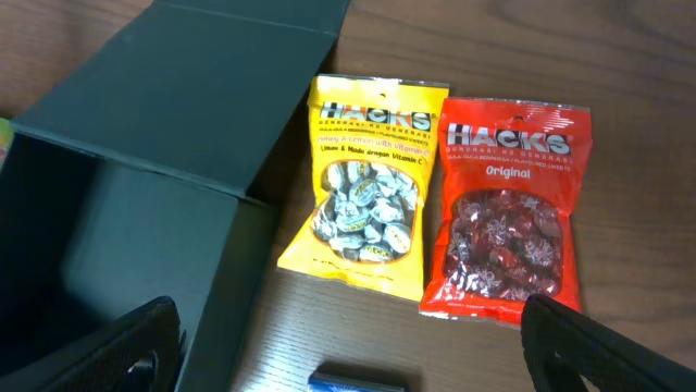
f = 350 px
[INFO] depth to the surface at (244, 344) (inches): 11.6
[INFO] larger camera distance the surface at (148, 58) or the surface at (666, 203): surface at (148, 58)
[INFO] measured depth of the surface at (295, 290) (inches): 11.6
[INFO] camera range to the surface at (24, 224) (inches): 11.2
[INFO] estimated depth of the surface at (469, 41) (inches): 11.9
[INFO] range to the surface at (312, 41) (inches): 12.5
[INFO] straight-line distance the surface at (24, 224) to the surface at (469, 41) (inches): 15.8
